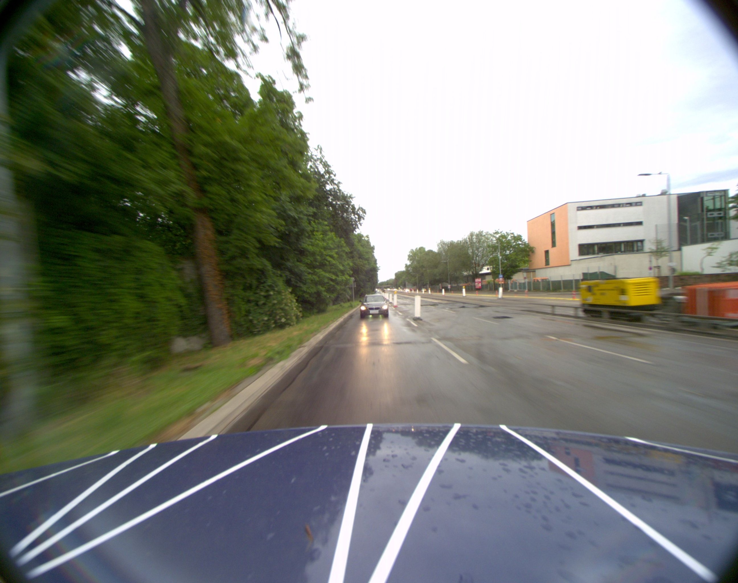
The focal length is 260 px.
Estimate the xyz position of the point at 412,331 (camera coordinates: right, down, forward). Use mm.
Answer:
(1658, 1456, 10198)

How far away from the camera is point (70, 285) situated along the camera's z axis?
621 centimetres

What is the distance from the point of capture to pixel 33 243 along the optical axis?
5.82m

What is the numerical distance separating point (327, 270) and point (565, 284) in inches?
1363

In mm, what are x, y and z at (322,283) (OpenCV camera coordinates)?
(-3709, -883, 20018)

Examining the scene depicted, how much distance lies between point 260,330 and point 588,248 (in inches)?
2004

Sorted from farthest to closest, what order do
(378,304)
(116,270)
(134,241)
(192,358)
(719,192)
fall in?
1. (719,192)
2. (378,304)
3. (192,358)
4. (134,241)
5. (116,270)

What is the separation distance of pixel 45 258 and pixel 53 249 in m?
0.23

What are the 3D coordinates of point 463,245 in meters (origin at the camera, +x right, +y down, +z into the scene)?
(24.64, -12.81, 68.62)

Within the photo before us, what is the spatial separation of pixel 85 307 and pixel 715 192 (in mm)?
67145

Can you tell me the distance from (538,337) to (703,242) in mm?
42427

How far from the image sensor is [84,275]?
20.8ft

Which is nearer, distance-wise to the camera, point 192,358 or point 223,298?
point 192,358

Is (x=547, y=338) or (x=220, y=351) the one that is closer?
(x=547, y=338)

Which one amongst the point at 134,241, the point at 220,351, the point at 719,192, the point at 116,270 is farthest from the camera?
the point at 719,192

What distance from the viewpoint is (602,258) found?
36210 millimetres

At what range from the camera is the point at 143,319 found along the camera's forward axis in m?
7.53

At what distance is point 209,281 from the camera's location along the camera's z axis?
10.7 metres

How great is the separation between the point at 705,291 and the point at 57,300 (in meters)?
17.3

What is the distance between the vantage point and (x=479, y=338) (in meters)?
8.20

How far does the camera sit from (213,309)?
426 inches

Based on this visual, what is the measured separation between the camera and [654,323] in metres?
9.45

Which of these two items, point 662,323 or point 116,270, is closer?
point 116,270
